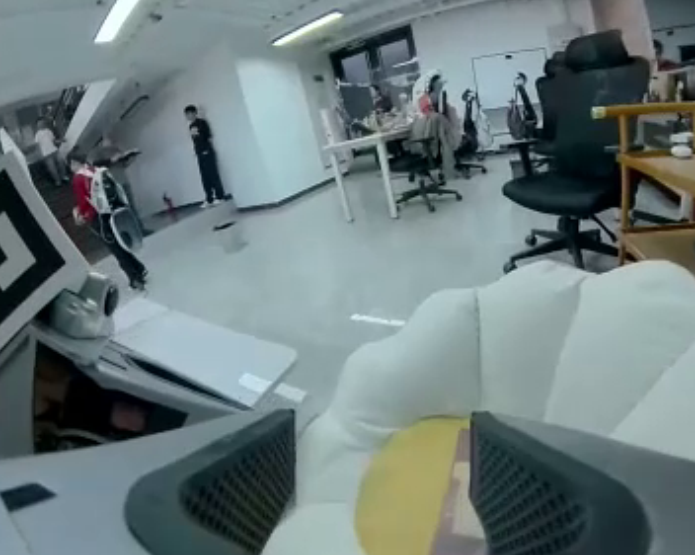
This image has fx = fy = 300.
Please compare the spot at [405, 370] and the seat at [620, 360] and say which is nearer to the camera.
seat at [620, 360]
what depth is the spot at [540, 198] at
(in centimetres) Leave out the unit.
105.5
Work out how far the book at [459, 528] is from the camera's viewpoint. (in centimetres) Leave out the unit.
33.6
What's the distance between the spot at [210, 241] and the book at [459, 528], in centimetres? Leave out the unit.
398.2
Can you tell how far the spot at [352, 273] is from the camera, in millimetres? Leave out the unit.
1871
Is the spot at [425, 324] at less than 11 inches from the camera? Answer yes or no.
no
